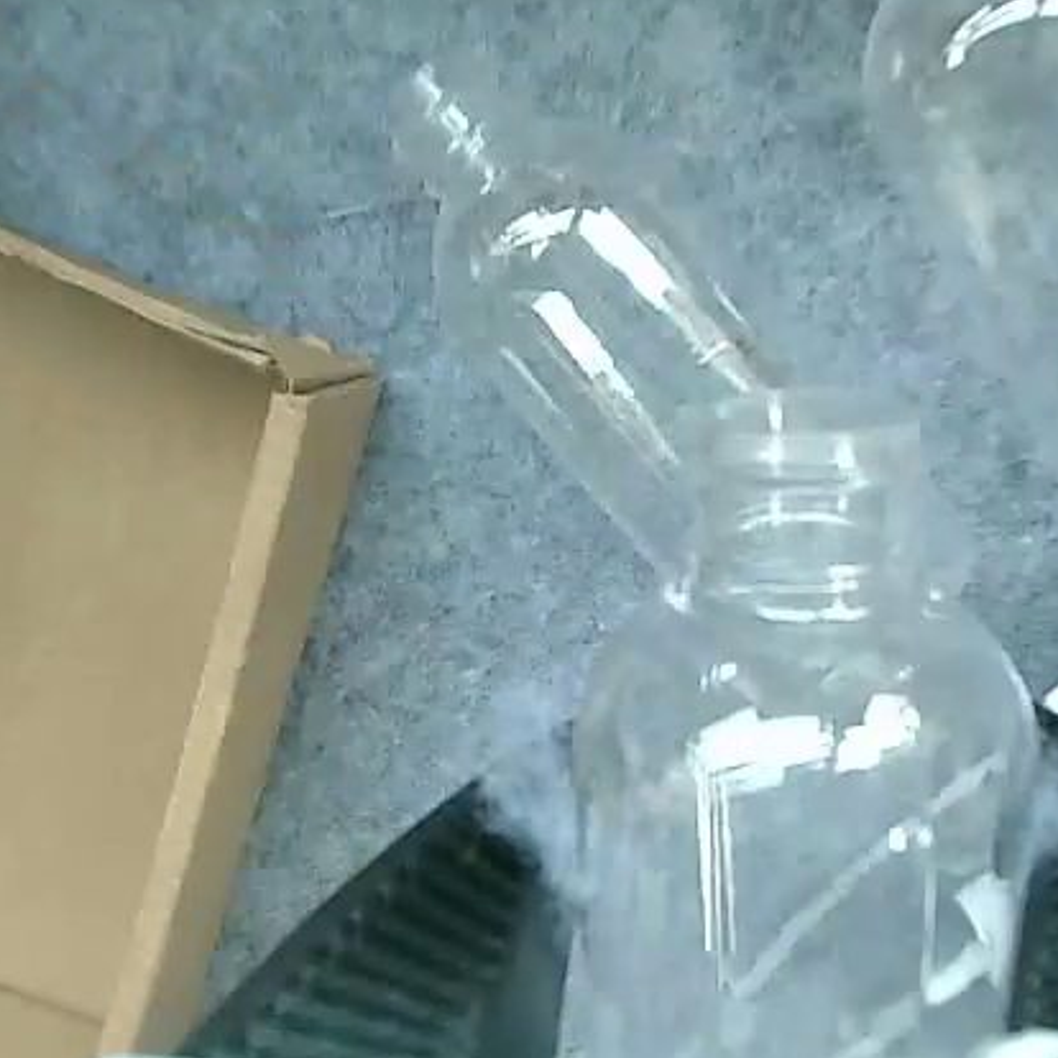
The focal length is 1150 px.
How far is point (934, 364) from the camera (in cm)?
19.9
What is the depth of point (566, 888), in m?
0.115
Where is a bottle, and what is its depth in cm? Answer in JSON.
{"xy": [762, 913], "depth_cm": 11.2}
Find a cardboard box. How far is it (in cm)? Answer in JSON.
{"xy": [103, 468], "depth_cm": 20.5}
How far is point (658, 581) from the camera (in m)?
0.208
